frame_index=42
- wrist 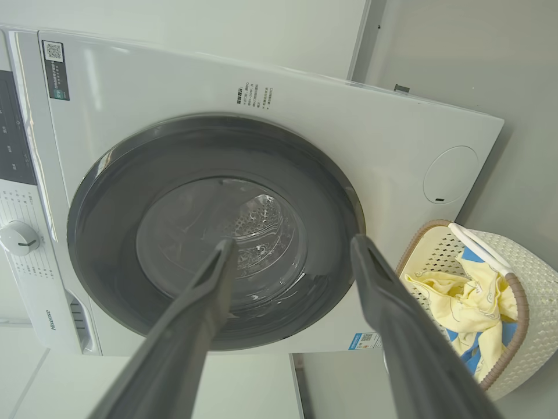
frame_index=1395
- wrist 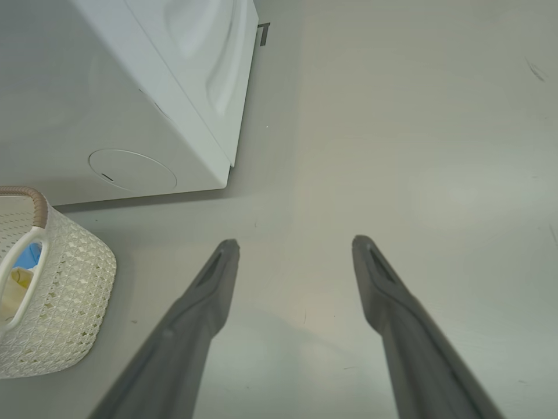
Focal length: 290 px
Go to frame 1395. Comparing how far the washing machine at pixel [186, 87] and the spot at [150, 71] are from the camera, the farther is the washing machine at pixel [186, 87].
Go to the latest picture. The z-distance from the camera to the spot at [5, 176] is 428mm.
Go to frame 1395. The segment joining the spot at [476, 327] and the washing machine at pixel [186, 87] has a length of 409mm.
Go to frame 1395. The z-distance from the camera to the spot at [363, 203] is 387mm.
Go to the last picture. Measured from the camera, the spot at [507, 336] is 278mm away.
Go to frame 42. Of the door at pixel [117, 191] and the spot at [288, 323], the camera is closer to the door at pixel [117, 191].
